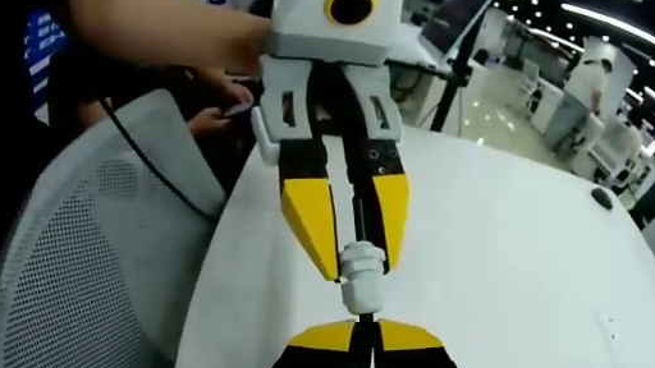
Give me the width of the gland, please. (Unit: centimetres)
1.8
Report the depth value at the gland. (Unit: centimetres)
11.3
